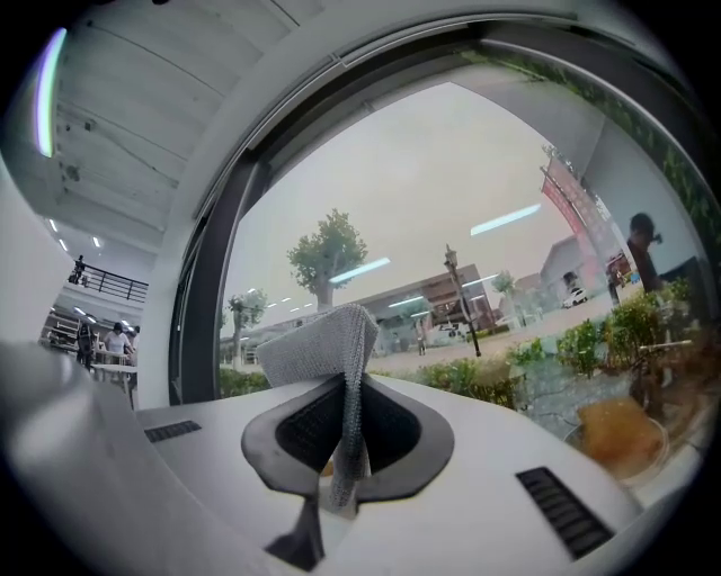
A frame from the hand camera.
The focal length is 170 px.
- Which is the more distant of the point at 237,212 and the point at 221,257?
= point at 237,212
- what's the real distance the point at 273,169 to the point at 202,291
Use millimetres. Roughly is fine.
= 991
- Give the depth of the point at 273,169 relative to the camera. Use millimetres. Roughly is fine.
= 1008
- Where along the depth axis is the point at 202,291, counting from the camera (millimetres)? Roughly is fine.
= 540
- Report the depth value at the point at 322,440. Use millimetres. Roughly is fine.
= 76
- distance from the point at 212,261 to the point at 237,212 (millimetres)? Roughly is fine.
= 324
